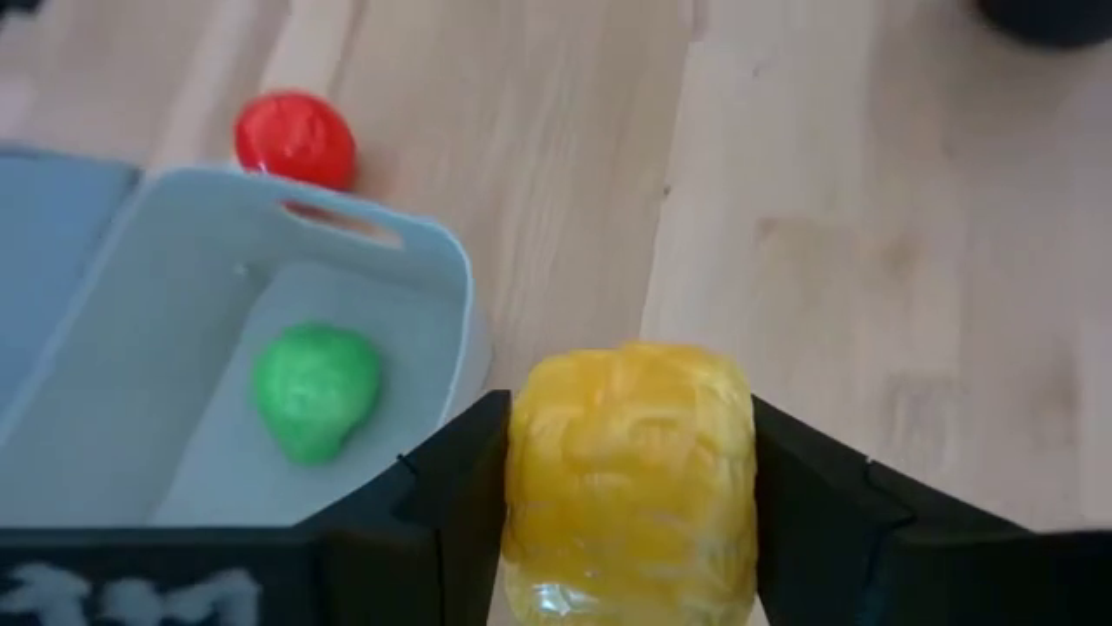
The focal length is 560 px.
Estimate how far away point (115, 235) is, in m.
0.212
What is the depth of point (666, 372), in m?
0.085
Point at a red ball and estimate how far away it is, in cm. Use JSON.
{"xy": [296, 141], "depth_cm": 26.1}
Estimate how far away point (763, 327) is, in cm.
25.7
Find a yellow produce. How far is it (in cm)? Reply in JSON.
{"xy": [631, 463], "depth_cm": 7.8}
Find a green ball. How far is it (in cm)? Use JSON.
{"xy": [318, 367], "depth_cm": 22.0}
